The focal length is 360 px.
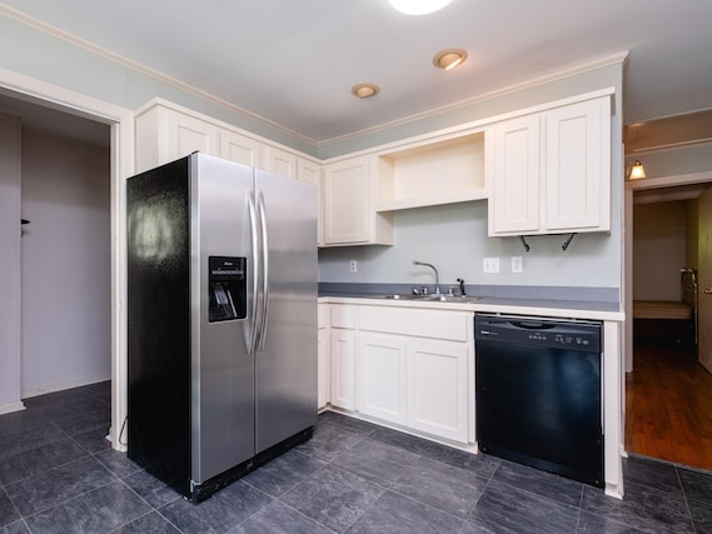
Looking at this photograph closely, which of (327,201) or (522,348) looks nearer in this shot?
(522,348)

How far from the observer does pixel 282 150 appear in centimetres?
297

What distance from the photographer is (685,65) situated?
249cm

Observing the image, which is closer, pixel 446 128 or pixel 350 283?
pixel 446 128

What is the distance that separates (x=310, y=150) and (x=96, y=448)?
312 centimetres

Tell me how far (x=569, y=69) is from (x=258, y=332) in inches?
105

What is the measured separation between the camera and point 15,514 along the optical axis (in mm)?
1638

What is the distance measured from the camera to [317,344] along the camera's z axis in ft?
8.16

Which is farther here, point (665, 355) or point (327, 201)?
point (665, 355)

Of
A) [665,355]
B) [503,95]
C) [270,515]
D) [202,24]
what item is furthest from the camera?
[665,355]

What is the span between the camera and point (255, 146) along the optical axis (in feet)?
8.96

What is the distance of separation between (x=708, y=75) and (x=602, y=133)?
1.21m

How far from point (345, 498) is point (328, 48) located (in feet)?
8.38

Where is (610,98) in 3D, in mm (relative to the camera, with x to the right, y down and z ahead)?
(1480, -987, 2193)

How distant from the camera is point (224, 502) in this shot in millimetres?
1785

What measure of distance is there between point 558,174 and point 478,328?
1088 mm

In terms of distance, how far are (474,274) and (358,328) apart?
3.32 feet

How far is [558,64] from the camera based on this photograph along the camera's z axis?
97.0 inches

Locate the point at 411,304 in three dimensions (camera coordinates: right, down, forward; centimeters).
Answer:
(37, 25, 248)

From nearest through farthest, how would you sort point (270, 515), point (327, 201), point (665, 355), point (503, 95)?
point (270, 515) < point (503, 95) < point (327, 201) < point (665, 355)

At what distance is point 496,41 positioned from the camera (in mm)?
2203

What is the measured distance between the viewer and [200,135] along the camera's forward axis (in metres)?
2.35

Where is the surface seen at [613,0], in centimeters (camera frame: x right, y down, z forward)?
(130, -134, 189)
